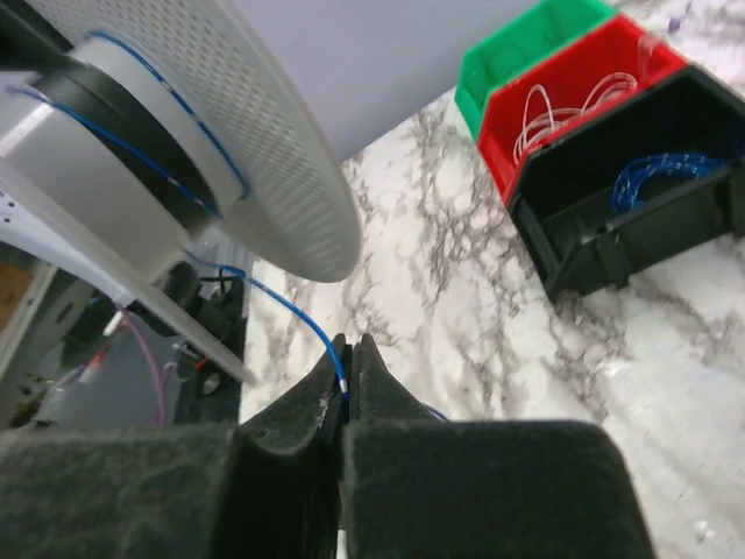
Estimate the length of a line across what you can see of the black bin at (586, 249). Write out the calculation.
Physical size: about 12.9 cm
Edges: (606, 112), (671, 255)
Size in the image = sqrt((671 - 606)^2 + (255 - 112)^2) = 157 px
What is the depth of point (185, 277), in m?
0.600
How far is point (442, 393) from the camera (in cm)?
41.6
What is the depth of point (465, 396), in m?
0.402
